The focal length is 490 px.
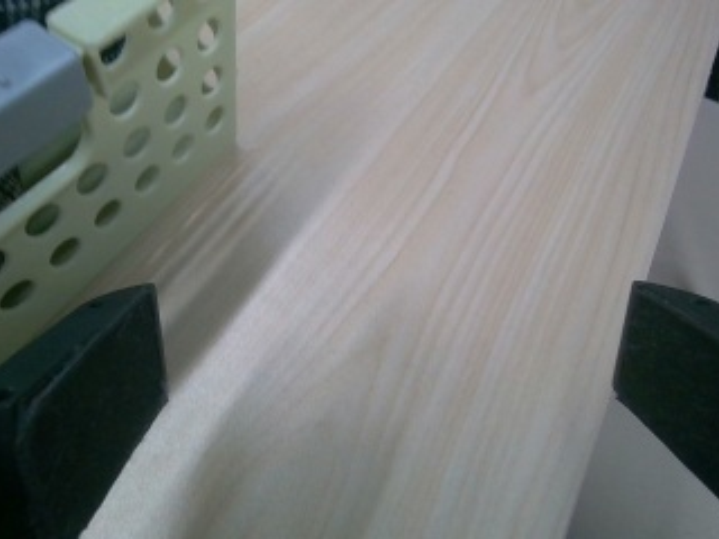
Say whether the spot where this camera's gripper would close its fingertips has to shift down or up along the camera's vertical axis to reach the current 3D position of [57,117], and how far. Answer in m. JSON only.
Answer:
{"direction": "up", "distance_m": 0.033}

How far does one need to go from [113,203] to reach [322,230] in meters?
0.066

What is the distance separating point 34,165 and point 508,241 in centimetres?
14.8

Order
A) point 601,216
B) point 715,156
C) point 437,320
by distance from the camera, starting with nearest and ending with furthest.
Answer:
point 437,320 → point 601,216 → point 715,156

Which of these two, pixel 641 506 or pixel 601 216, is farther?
pixel 601 216

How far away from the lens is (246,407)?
13.7 centimetres

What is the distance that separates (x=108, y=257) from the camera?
5.64 inches

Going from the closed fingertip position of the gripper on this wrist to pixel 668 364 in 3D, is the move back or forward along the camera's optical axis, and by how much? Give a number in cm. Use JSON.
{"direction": "back", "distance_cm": 3.4}

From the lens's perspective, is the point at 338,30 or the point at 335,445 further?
the point at 338,30

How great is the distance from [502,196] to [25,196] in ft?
0.507

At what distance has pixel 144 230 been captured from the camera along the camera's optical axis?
15.6 centimetres

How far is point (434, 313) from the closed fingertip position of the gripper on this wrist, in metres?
0.051

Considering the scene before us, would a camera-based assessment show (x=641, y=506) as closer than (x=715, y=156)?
Yes

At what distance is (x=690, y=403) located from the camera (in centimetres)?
7.7

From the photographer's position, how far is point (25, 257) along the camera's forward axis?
11.1cm

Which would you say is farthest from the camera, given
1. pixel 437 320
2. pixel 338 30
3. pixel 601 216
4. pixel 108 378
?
pixel 338 30

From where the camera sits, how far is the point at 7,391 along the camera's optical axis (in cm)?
5.6

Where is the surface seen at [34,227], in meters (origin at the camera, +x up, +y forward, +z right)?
(0.010, 0.111, -0.076)

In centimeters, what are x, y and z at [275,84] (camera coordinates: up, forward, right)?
(7.5, 19.7, -3.4)

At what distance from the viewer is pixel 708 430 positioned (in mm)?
74

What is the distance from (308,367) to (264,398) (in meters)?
0.016

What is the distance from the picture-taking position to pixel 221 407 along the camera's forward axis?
0.444 feet

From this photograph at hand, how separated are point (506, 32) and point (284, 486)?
0.225m

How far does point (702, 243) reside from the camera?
0.984 ft

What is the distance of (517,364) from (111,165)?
0.432ft

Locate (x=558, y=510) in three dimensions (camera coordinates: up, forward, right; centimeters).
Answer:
(-6.8, 13.8, 5.6)

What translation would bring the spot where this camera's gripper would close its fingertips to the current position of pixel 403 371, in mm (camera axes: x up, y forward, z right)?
(-24, 36, 8)
